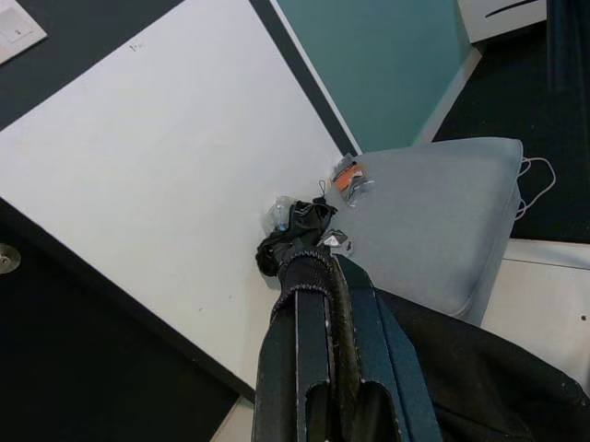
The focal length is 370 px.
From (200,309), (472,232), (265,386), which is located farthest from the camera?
(200,309)

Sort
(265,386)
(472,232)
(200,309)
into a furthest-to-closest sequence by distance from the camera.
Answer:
(200,309), (472,232), (265,386)

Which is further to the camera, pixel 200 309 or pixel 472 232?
pixel 200 309

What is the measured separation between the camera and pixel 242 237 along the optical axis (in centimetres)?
106.7

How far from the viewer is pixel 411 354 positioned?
2.94 inches

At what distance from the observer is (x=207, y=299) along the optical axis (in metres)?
1.009

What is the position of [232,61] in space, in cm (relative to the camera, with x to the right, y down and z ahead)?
(-17.2, -41.6, 101.6)

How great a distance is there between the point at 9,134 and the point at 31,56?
0.162 metres

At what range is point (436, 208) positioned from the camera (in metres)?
0.884

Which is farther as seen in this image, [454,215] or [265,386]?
[454,215]

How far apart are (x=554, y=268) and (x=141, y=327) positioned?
3.642ft

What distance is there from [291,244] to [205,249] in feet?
0.760

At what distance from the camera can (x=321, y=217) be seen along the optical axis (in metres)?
1.041

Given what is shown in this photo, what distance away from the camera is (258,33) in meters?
1.068

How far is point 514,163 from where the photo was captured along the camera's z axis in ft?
2.947

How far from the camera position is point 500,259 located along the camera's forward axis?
0.914 metres

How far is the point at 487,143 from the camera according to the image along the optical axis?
95.8 cm

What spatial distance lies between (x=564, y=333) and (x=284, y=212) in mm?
747

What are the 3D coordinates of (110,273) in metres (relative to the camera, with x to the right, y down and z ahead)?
(-0.424, 0.134, 0.849)

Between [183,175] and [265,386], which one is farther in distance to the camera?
[183,175]

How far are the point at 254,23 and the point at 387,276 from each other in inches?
30.88

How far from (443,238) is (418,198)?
0.524 feet

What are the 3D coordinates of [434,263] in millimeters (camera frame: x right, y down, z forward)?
(289, 103, 779)
